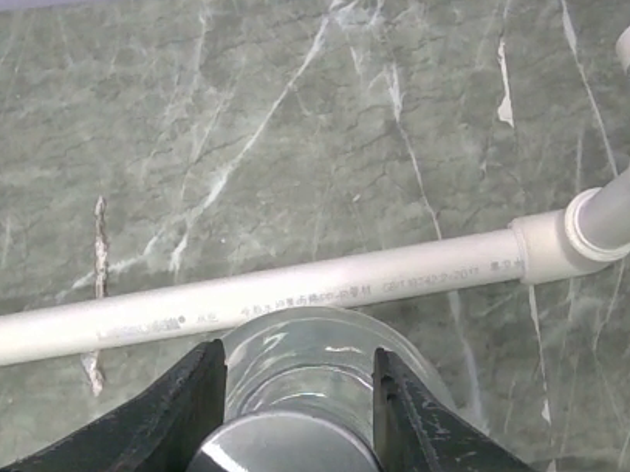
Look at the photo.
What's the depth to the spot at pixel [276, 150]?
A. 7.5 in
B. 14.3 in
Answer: B
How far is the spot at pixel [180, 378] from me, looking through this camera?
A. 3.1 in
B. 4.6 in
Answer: B
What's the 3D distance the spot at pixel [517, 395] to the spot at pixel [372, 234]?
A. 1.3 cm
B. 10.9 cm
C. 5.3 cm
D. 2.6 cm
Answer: B
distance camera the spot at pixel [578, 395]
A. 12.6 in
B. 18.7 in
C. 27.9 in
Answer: A
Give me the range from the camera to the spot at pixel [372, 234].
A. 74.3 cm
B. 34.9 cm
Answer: B
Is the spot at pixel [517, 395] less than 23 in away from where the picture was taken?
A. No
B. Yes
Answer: B
